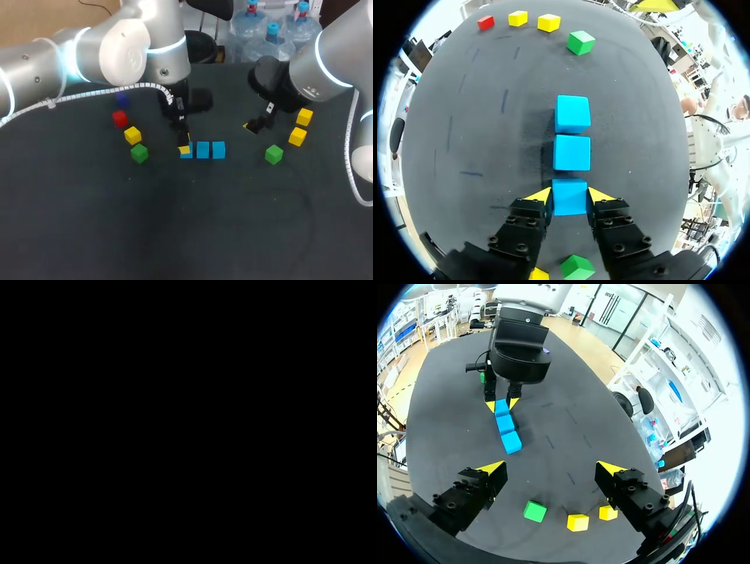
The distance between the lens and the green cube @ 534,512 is 15.7 centimetres.
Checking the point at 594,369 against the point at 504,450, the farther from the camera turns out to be the point at 594,369.
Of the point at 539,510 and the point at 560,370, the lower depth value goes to the point at 539,510.
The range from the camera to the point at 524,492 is 19.5 centimetres.
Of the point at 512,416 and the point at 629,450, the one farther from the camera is the point at 629,450.
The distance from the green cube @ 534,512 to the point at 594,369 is 208.1 centimetres.
